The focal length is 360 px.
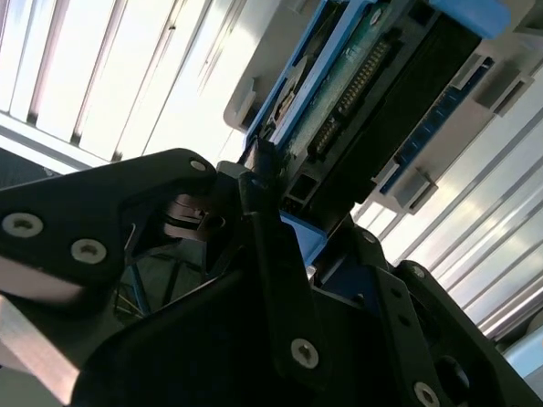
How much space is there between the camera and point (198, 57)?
299 millimetres

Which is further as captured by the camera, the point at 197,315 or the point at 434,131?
the point at 434,131

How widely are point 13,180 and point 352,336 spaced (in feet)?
5.04

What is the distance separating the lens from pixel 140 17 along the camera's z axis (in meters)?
0.28

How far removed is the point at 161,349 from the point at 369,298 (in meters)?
0.06

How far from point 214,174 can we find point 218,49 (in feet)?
0.72

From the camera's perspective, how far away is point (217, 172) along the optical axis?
0.12 m

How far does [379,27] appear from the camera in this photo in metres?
0.11

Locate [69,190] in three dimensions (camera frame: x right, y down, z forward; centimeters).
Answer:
(-4.6, -0.3, 8.1)

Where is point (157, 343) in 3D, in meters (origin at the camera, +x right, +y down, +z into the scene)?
(-0.020, 0.025, 0.064)

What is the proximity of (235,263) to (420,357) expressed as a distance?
1.93 inches

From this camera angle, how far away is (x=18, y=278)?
0.207 feet

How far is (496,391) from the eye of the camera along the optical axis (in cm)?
8.8

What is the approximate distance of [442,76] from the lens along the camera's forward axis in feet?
0.34

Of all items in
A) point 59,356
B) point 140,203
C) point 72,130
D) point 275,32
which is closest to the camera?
point 59,356

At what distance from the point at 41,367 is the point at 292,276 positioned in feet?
0.17

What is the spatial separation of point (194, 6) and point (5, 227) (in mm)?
267

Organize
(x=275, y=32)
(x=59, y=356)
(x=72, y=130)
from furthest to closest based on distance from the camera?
(x=72, y=130), (x=275, y=32), (x=59, y=356)

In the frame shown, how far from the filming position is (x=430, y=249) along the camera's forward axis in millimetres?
406

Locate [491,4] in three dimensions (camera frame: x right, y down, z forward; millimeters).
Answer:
(57, -51, 92)

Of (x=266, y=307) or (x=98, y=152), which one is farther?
(x=98, y=152)

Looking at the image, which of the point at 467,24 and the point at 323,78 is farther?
the point at 323,78

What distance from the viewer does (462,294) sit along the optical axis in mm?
441
